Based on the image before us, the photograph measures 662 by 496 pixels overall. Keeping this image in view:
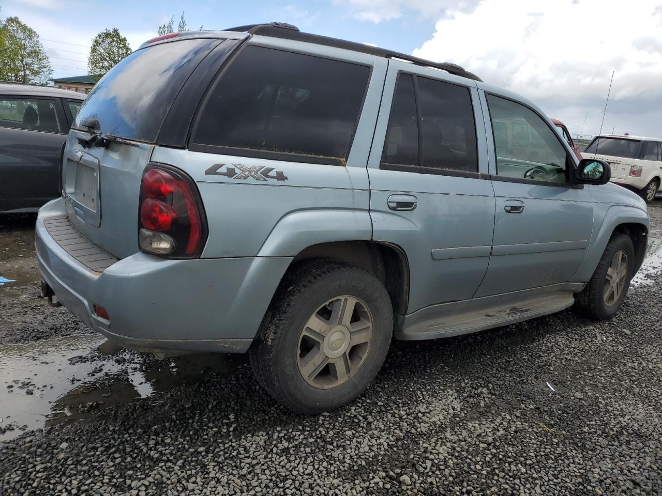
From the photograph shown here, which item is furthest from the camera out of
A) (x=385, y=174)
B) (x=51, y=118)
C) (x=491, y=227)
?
(x=51, y=118)

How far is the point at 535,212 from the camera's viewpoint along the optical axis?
10.8 feet

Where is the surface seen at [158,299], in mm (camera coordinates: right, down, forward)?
(-704, 210, 1989)

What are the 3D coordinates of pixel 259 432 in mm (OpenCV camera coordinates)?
(-346, 897, 2373)

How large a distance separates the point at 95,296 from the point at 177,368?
0.99 metres

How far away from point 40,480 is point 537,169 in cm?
341

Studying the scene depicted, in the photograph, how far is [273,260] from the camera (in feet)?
7.11

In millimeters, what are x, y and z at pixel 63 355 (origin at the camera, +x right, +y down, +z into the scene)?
(-1635, 655, 2979)

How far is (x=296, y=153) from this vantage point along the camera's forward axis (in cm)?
229

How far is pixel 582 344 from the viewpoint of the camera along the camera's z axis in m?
3.79

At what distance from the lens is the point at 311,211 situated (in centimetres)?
227

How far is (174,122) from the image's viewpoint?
207cm

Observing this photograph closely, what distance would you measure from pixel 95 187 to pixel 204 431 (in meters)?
1.29

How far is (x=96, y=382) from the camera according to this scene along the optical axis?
2699 millimetres

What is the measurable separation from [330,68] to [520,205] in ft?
5.13

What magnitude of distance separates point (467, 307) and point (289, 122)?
1.72 meters

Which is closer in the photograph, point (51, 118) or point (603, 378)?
point (603, 378)

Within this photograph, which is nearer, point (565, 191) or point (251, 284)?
point (251, 284)

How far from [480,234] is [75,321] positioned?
9.29 ft

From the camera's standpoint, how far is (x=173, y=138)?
6.72ft

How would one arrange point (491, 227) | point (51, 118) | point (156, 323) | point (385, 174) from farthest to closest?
1. point (51, 118)
2. point (491, 227)
3. point (385, 174)
4. point (156, 323)

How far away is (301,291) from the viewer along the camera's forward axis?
2.31 m

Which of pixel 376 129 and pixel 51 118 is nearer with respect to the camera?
pixel 376 129
